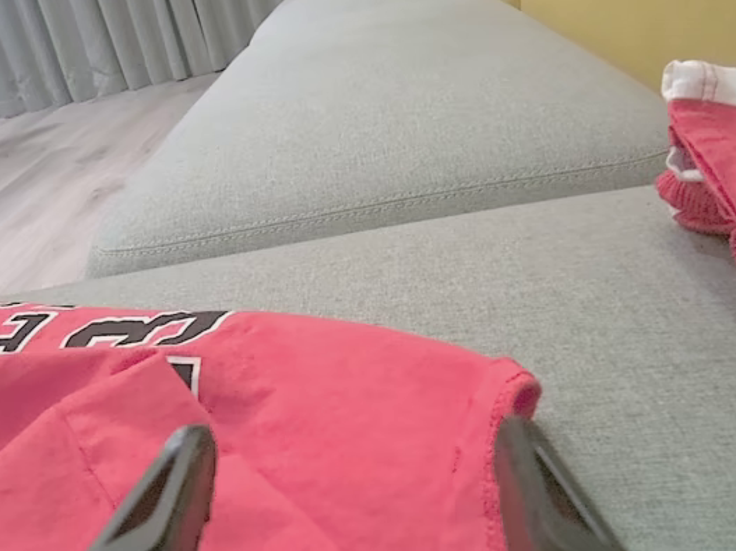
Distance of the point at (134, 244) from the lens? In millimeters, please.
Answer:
The camera is 585 mm from the point at (134, 244).
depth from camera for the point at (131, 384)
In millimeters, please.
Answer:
202 mm from the camera.
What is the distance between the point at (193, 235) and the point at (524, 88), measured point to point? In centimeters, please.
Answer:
I get 33.6 cm.
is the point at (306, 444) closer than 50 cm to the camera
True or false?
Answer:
True.
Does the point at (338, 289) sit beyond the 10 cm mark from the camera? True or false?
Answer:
True.
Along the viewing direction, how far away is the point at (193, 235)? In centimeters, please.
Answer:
I'd say 57.7 cm.
